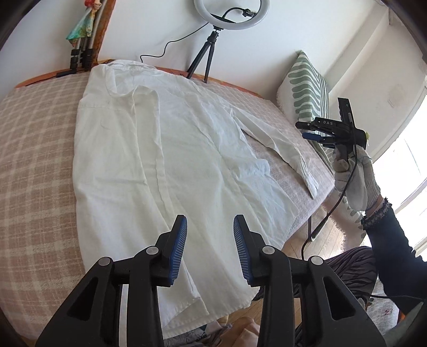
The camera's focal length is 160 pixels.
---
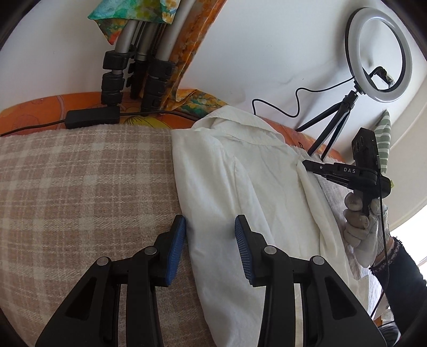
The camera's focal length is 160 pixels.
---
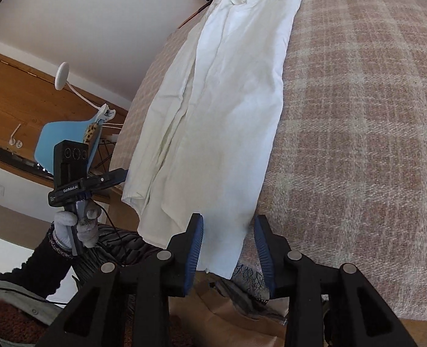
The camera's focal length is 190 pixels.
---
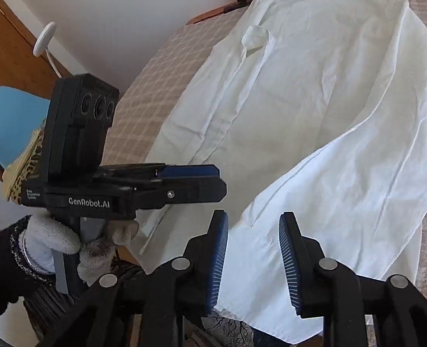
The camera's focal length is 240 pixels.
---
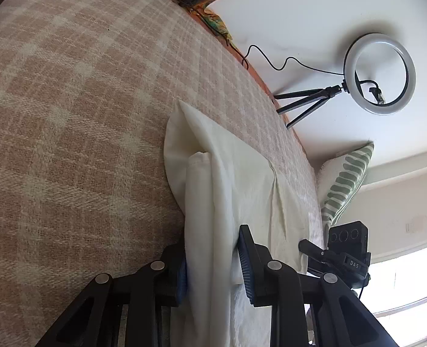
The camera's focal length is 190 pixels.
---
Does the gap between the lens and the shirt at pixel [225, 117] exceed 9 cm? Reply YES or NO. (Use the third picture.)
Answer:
YES.
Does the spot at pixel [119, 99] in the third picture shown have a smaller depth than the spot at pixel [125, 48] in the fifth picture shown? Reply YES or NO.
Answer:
NO.
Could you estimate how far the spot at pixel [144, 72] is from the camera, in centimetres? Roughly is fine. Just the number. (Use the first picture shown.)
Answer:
37
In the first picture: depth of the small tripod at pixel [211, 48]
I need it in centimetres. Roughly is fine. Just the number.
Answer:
43
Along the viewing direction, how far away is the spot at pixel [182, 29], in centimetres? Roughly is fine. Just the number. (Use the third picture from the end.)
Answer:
49
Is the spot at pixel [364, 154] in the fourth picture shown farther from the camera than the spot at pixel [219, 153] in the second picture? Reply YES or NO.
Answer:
YES.
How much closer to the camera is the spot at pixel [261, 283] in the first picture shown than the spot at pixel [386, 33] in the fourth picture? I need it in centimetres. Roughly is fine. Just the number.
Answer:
17
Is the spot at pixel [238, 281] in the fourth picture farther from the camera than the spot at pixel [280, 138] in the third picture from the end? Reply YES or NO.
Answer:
YES.
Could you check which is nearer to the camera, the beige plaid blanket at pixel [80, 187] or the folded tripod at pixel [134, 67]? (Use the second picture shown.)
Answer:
beige plaid blanket
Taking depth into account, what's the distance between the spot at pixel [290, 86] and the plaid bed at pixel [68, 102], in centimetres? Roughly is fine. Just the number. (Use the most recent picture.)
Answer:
55
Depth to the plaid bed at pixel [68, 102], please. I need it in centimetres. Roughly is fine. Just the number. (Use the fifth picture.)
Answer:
7
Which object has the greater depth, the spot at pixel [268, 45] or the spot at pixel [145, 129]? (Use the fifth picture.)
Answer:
spot at pixel [268, 45]
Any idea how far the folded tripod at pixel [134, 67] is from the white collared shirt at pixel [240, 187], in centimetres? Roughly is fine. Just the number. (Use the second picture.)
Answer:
19
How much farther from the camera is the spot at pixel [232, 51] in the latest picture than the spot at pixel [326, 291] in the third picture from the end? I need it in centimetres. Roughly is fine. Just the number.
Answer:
26
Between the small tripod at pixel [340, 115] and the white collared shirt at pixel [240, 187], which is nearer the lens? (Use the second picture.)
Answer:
white collared shirt
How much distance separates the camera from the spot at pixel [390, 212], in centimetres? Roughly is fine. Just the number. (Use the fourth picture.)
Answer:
15
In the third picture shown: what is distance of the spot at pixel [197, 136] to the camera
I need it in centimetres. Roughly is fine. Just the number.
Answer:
18
